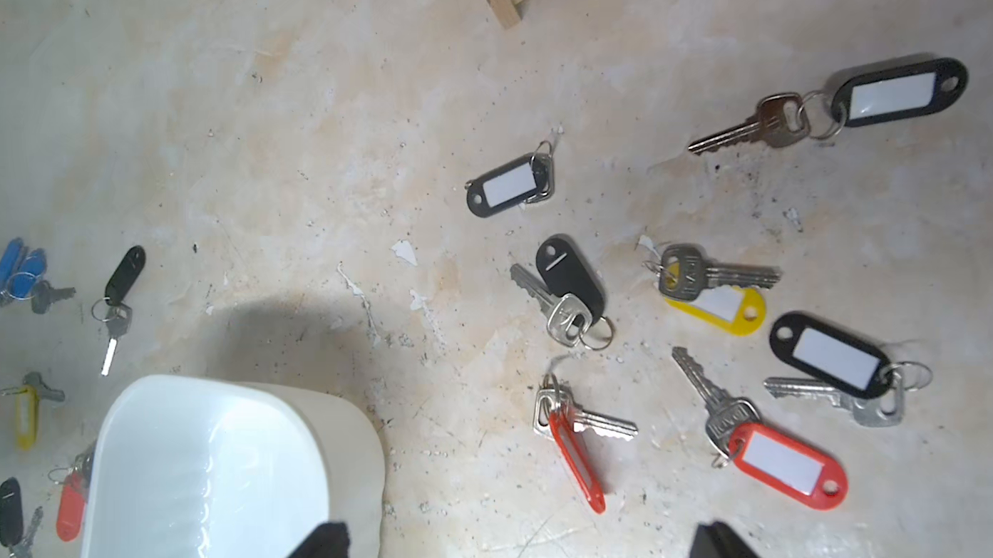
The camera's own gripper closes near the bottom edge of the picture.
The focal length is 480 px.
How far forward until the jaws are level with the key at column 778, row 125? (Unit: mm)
173 mm.

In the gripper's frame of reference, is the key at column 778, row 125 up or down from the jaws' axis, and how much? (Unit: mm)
The gripper's vertical error to the key at column 778, row 125, expressed in its own frame, is 46 mm up.

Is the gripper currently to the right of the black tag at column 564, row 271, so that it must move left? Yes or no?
no

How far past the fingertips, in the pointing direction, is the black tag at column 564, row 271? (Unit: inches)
6.6 in more.

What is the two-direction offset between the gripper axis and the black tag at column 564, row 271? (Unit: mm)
The gripper should go 29 mm right and 23 mm down.

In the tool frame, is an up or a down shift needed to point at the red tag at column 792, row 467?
For pointing at the red tag at column 792, row 467, the required vertical shift in the gripper's own frame is down.

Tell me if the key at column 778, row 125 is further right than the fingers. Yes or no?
yes

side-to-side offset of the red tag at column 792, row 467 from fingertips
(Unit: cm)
Close to 12.5 cm right.

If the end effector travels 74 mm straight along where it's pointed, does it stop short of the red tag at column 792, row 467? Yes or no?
yes

